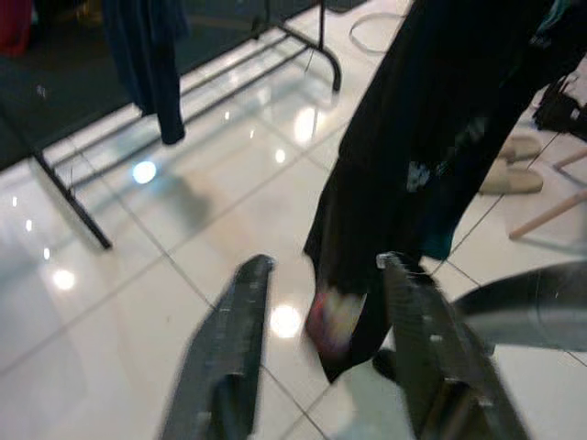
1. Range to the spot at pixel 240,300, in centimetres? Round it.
8 centimetres
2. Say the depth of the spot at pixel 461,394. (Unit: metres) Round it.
0.07 metres
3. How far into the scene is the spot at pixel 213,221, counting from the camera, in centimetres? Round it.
105 centimetres
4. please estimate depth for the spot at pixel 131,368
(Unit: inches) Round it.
33 inches
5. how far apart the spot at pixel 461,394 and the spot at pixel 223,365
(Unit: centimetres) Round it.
4 centimetres
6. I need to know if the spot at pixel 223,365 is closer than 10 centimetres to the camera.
yep
